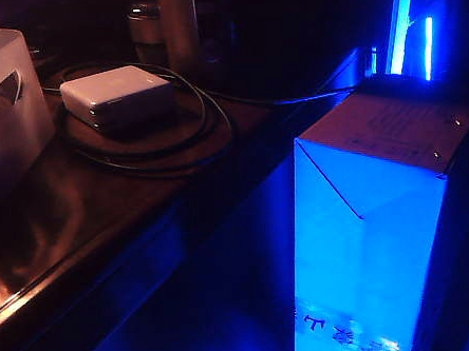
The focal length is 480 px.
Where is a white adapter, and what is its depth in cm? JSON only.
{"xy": [114, 92], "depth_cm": 43.0}
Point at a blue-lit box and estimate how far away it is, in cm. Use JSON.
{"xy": [374, 260], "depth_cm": 37.8}
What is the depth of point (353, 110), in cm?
39.5
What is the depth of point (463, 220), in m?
0.430
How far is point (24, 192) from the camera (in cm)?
35.2
